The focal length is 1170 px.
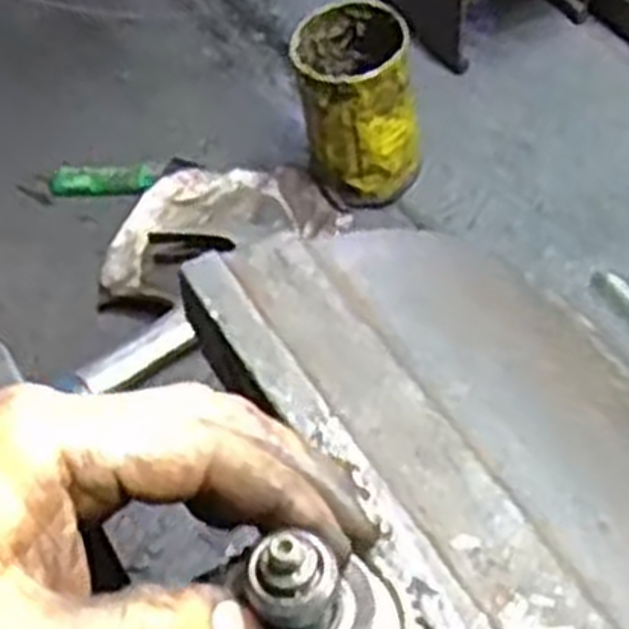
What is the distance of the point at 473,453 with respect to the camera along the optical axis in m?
0.359

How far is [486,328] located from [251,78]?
0.542 m

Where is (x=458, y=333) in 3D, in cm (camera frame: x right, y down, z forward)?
(5.0, 0.7, 40.4)

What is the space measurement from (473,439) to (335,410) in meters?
0.044

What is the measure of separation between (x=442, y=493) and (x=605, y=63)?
0.622m

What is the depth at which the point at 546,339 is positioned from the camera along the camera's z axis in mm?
421

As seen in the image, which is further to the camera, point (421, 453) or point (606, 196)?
point (606, 196)

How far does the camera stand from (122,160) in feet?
2.838

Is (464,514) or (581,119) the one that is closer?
(464,514)

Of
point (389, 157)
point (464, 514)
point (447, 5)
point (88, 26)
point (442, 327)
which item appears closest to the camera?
point (464, 514)

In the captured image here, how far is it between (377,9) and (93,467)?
0.565 metres

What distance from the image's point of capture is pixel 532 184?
2.657 feet

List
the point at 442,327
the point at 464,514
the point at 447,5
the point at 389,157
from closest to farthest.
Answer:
the point at 464,514 → the point at 442,327 → the point at 389,157 → the point at 447,5

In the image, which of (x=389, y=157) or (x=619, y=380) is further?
(x=389, y=157)

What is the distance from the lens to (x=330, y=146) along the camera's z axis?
0.774 m

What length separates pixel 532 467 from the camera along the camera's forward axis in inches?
14.21

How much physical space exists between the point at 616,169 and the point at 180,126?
318 millimetres

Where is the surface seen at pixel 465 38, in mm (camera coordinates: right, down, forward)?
(116, -211, 910)

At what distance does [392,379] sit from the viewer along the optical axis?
379mm

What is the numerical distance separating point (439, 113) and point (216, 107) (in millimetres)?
168

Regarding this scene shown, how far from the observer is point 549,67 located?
0.891 metres

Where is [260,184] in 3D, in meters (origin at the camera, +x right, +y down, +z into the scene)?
(-0.037, -0.089, 0.814)

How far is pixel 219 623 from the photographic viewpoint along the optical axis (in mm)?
273
